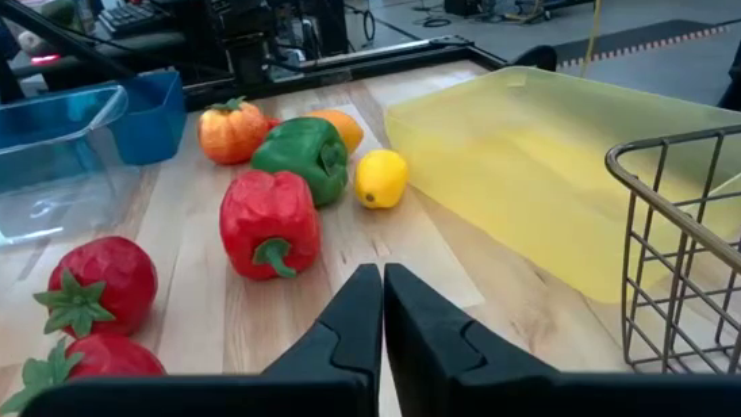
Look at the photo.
Between the yellow tray at 503,140 and the red tomato at 110,260, what's closest to the camera? Answer in a sentence.
Between the yellow tray at 503,140 and the red tomato at 110,260, the lens is nearest to the red tomato.

What's the minimum gripper opening that fits around the red pepper at 269,215? Use inches. Answer in a sentence.
The true width of the red pepper at 269,215 is 2.8 inches.

Please compute the straight-line distance between the yellow tray at 503,140 and the green pepper at 302,148. Use inches. Answer in a sentence.
The estimated distance from the green pepper at 302,148 to the yellow tray at 503,140 is 9.2 inches.

